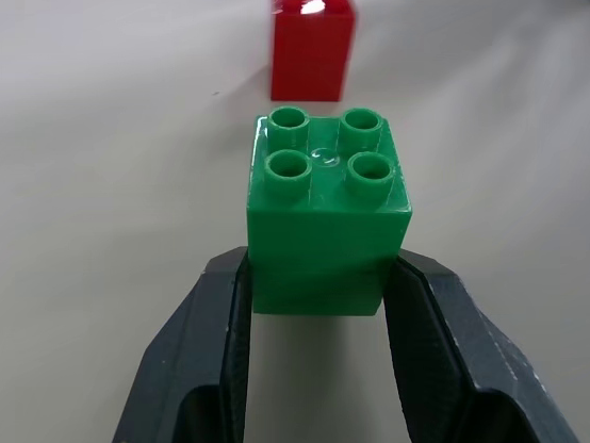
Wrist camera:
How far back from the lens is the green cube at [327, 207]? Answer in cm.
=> 8 centimetres
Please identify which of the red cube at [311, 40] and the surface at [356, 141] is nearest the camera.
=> the surface at [356, 141]
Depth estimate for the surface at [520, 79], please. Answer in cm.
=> 19 centimetres
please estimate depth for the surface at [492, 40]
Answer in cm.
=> 22 centimetres
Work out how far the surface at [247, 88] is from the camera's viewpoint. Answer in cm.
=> 18 centimetres
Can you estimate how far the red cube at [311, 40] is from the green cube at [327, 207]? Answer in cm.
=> 10 centimetres
